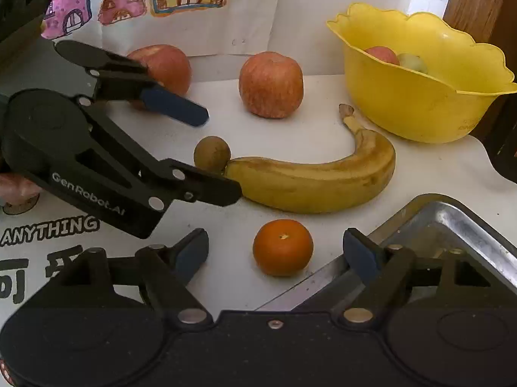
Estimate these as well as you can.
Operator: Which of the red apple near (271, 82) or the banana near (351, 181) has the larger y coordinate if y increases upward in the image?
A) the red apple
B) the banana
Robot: A
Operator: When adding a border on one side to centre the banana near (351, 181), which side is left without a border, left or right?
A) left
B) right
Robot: A
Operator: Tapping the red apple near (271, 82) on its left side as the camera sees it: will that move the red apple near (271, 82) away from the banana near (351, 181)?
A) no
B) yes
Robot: A
